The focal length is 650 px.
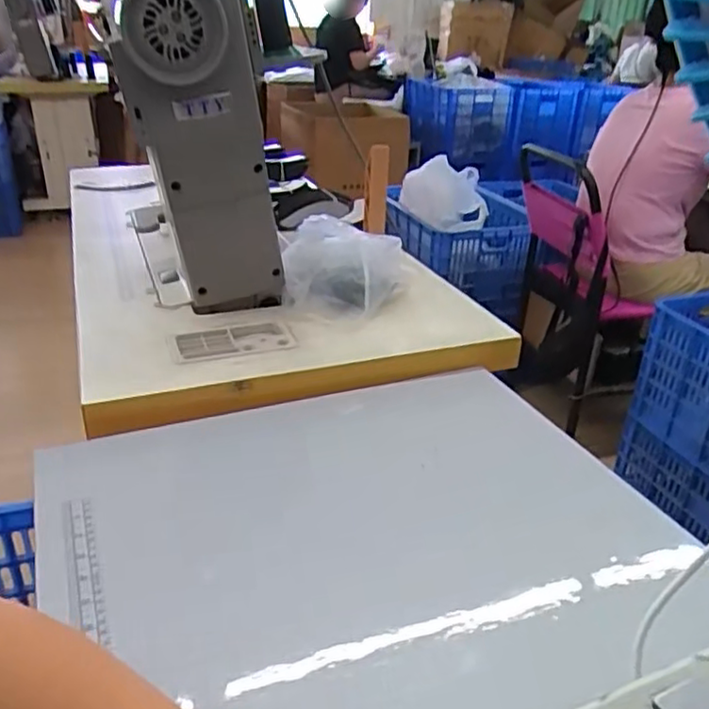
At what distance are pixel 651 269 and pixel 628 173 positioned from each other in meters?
0.290

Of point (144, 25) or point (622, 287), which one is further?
point (622, 287)

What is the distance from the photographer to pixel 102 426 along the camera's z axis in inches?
28.21

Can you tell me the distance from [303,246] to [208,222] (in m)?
0.160

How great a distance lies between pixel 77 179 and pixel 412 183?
3.354 ft

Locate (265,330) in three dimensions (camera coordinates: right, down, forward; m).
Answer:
(-0.119, -0.032, 0.873)

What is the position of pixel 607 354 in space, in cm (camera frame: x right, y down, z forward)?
(77.6, -0.1, 200.5)

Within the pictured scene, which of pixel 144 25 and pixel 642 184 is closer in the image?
pixel 144 25

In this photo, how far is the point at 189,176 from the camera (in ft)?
2.585

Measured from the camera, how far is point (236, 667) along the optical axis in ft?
2.530

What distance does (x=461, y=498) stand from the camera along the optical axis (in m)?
0.746

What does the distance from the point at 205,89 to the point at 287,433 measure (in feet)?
1.351

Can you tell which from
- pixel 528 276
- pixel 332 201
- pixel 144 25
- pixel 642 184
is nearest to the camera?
pixel 144 25

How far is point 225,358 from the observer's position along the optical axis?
2.582 feet

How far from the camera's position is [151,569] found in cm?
74.8

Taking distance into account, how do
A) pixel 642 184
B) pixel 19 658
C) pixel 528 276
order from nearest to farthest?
pixel 19 658, pixel 642 184, pixel 528 276

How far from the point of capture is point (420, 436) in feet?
2.503

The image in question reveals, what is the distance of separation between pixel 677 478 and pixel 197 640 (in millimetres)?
1256

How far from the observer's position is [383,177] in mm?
1091

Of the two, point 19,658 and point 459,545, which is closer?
point 19,658

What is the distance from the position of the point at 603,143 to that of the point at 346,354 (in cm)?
137.9

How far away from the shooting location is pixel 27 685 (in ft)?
0.997

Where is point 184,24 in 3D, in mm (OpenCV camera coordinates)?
(-188, -364, 721)
